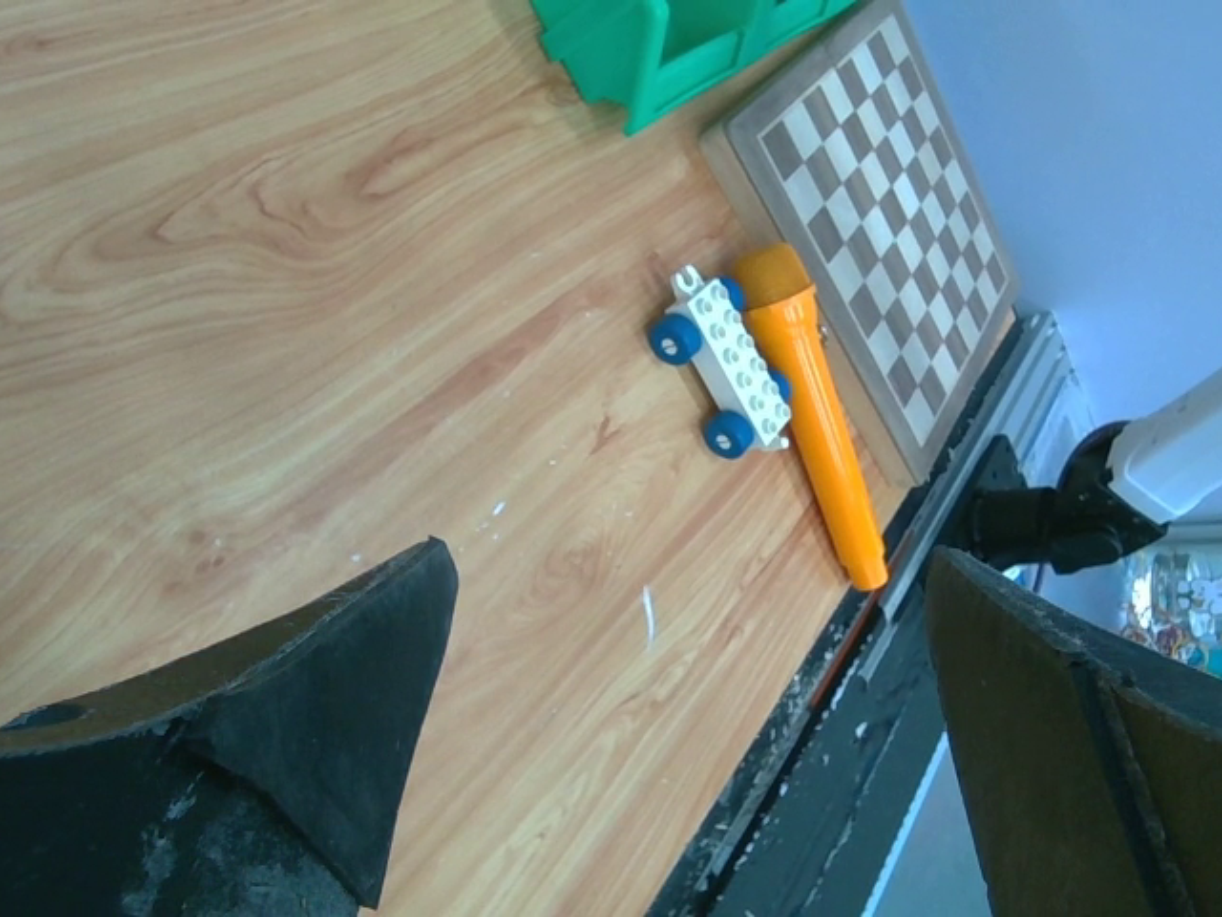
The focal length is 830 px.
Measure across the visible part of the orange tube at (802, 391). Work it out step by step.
True size ~ 23.0 cm
Edges: (764, 250), (856, 587)
Size in pixels = sqrt((856 - 764)**2 + (587 - 250)**2) = 349 px
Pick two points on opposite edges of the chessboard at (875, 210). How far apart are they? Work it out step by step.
True size ~ 29.1 cm
Edges: (792, 61), (973, 387)
Size in pixels = sqrt((973 - 792)**2 + (387 - 61)**2) = 373 px
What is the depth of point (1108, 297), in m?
0.843
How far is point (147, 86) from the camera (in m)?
0.297
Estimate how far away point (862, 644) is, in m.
0.575
